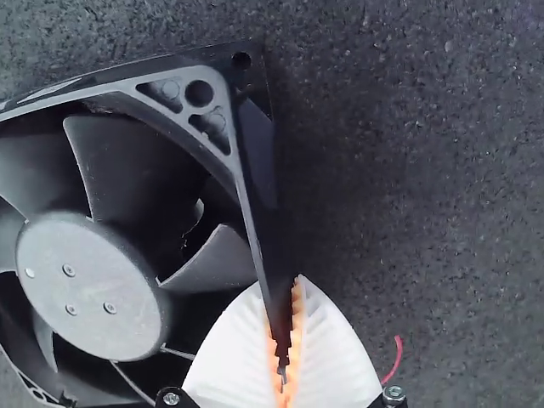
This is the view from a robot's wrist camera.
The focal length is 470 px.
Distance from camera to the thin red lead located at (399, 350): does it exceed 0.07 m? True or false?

True.

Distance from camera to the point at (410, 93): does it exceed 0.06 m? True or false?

True.

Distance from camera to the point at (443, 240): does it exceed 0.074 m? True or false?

True.

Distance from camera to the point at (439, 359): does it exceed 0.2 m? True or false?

False.

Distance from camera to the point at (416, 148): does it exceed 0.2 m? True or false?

False.

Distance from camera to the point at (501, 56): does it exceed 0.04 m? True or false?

True.

